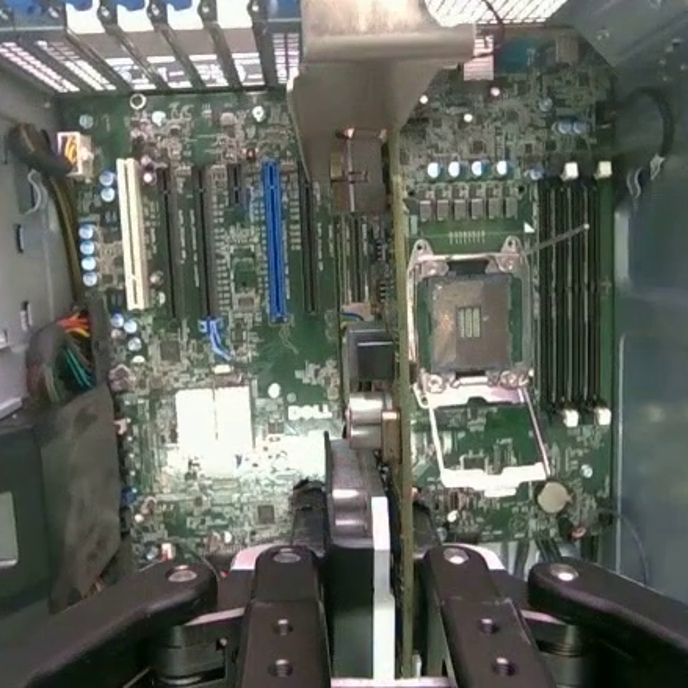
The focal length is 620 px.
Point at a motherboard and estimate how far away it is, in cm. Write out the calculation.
Location: (238, 281)
Endpoints: (111, 341), (610, 289)
Span in the image = √((610 − 111)² + (341 − 289)²) = 502 px
Actual span ≈ 30.5 cm
Distance = focal length × actual span ÷ span in the image = 620 × 30.5 ÷ 502 = 37.7 cm
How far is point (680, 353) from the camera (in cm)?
31.3
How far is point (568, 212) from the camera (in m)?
0.37
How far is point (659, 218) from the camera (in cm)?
33.0
